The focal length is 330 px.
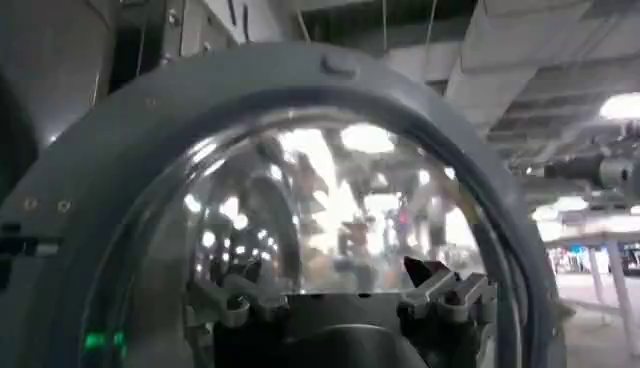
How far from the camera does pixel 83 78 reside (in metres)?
0.34

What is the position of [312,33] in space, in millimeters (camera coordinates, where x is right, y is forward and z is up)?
(-137, 5364, 2522)

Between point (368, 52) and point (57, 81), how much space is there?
544.7 centimetres

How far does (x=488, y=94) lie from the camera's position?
219.61 inches

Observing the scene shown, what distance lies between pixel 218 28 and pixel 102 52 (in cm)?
27.3

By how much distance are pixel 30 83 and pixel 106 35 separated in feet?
0.39

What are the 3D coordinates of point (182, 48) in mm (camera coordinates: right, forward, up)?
(-210, 499, 213)

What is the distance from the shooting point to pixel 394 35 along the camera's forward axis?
5171mm

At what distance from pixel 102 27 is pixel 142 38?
91mm

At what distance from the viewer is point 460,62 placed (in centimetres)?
494.6

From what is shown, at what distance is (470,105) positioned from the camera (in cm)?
589.1

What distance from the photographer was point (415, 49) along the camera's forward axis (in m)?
5.14

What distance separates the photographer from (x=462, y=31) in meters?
4.83

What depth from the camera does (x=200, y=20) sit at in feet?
1.78

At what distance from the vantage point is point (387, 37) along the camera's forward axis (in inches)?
204.94

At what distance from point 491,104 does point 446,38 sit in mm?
1630

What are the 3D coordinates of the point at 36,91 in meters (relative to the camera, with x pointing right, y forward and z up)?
(-0.251, 0.289, 0.085)
